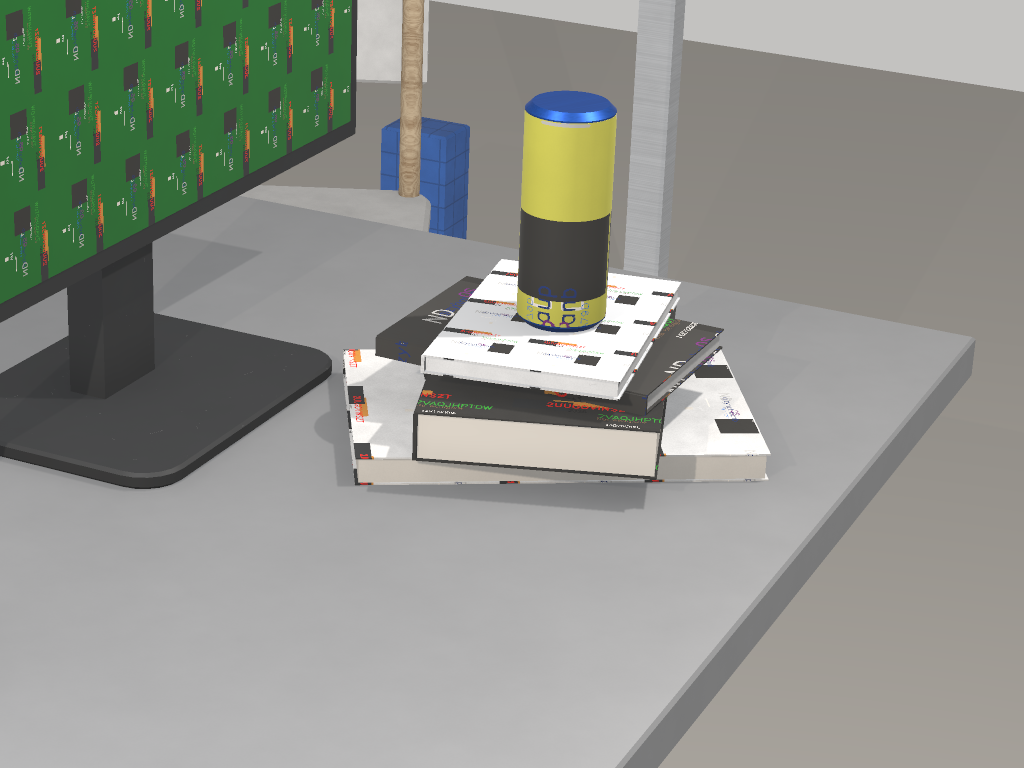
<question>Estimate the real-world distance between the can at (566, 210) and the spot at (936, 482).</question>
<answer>~2.31m</answer>
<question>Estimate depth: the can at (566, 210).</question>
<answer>~1.44m</answer>
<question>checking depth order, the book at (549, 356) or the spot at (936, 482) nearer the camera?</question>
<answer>the book at (549, 356)</answer>
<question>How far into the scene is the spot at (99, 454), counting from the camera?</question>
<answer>~1.44m</answer>
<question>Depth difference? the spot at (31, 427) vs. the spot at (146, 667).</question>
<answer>~0.24m</answer>
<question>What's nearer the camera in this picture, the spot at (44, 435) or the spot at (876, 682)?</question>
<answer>the spot at (44, 435)</answer>
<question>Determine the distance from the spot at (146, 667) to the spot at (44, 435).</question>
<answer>~0.27m</answer>
